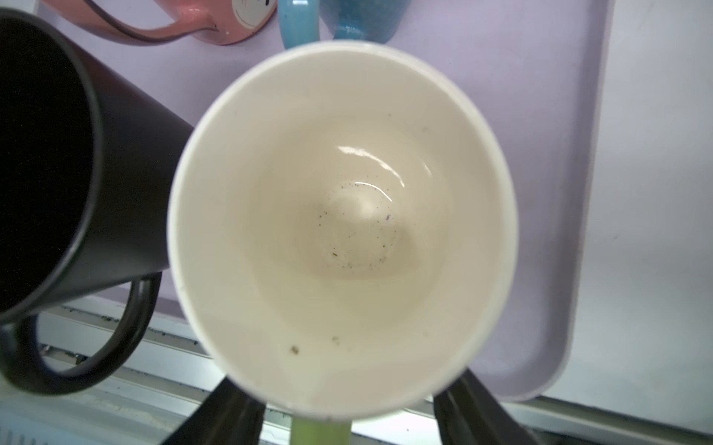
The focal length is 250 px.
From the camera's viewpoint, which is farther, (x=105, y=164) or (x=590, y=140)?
(x=590, y=140)

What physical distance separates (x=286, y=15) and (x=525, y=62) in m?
0.148

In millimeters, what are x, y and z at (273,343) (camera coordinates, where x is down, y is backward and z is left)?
(32, -63, 19)

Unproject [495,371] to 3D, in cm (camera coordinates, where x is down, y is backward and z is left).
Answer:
(8.8, -14.5, -8.6)

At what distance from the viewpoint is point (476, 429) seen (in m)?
0.063

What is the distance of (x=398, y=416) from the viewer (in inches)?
6.14

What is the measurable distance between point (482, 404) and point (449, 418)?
0.075 ft

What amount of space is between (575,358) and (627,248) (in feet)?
0.215

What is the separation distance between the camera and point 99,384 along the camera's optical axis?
0.178 metres

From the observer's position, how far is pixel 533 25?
5.95 inches

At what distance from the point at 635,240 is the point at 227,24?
0.267 m

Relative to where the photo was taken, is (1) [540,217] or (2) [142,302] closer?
(2) [142,302]

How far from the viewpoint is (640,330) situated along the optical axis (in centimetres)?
13.9

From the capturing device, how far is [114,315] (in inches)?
7.13

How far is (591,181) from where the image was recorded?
0.140 m

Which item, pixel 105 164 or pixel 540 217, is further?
pixel 540 217

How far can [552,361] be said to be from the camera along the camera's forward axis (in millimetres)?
137
